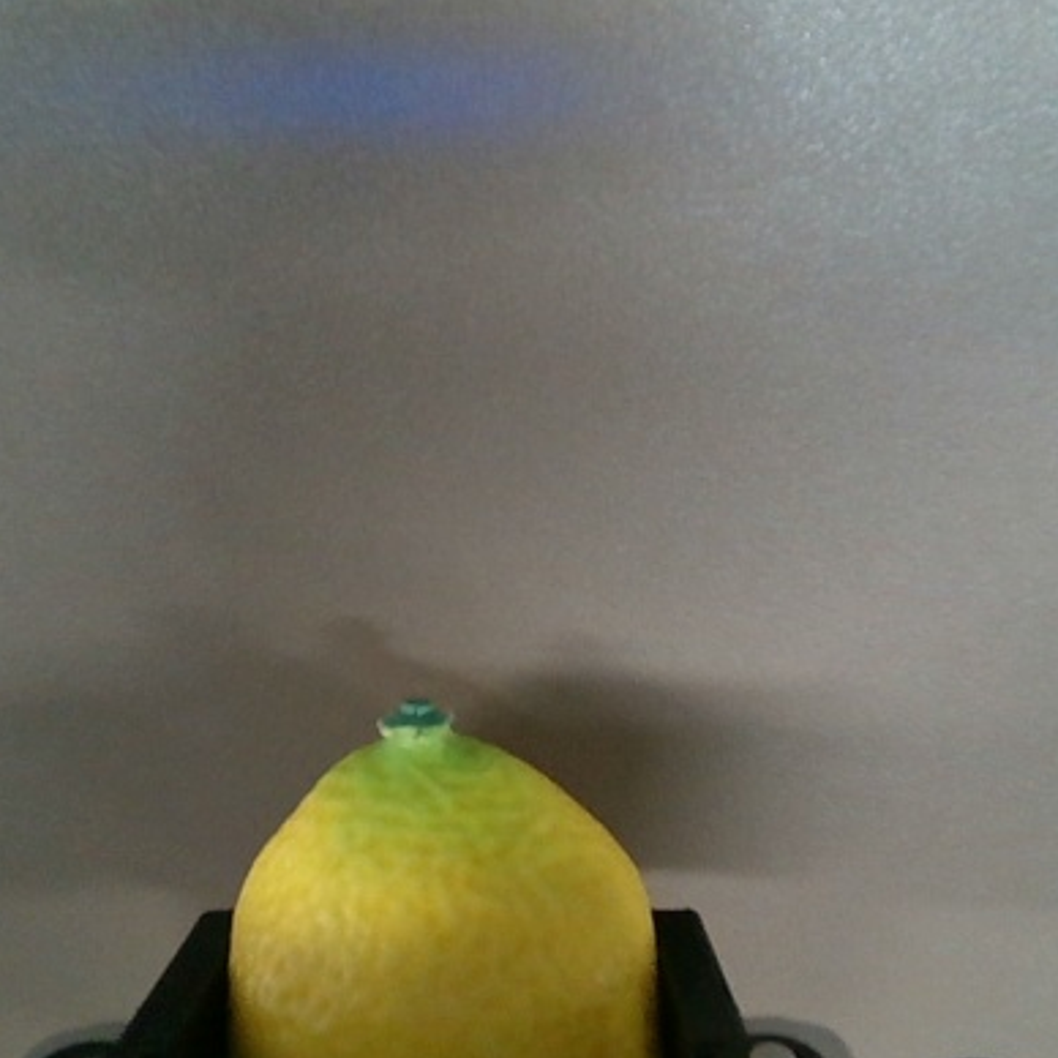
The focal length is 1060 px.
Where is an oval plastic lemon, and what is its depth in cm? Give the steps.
Location: (445, 928)
Endpoints: (230, 958), (653, 958)
Size in pixels = 653 - 230 = 423 px
True size ≈ 5.4 cm
Depth = focal length * true size / size in pixels = 1060 * 5.4 / 423 = 13.5 cm
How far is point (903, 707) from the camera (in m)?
0.17
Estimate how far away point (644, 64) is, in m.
0.13
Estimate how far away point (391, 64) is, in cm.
13.0
